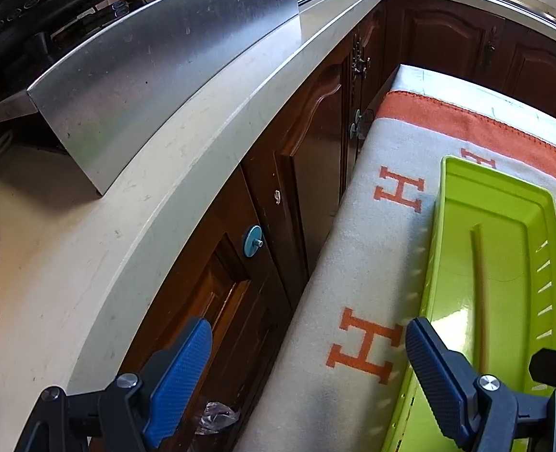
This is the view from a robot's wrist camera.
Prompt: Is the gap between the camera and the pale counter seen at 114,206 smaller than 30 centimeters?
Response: Yes

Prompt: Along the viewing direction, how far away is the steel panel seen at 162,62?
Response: 18.1 centimeters, roughly.

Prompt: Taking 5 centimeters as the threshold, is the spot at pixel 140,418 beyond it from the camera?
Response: Yes

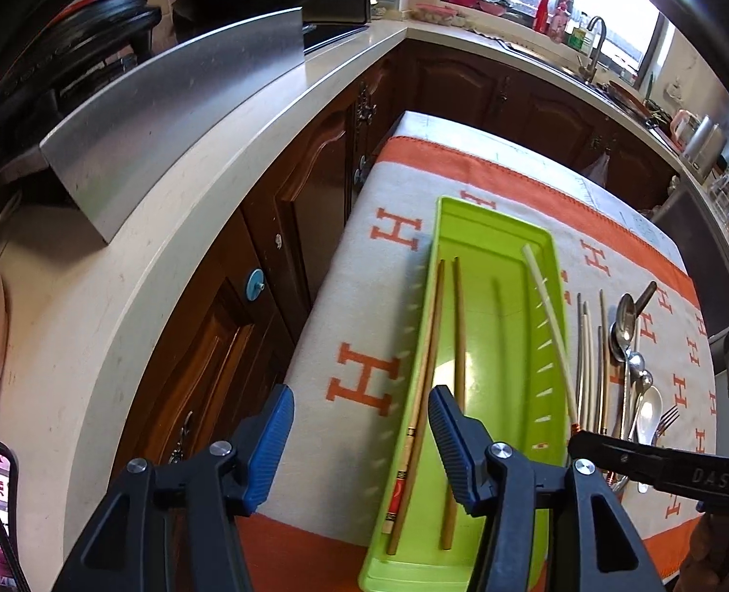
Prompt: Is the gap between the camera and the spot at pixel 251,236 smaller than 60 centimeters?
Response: Yes

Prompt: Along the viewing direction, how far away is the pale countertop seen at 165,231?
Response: 14.8 centimeters, roughly.

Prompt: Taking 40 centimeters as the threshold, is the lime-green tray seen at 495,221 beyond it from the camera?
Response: No

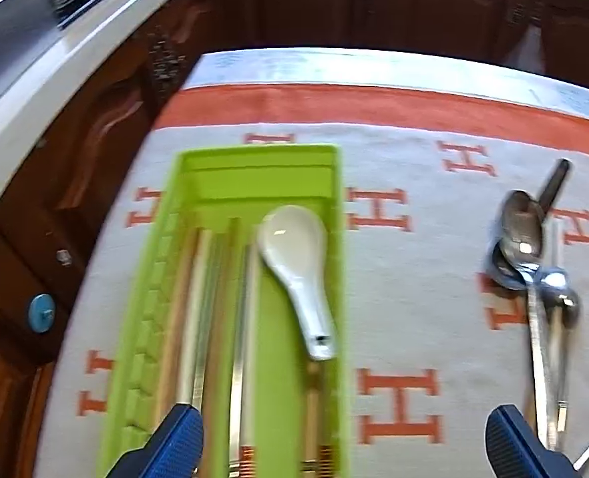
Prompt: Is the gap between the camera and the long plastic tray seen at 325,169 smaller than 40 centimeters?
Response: Yes

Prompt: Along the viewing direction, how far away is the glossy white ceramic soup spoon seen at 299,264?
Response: 25.8 centimeters, roughly.

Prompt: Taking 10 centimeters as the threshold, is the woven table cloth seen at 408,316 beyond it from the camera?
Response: Yes

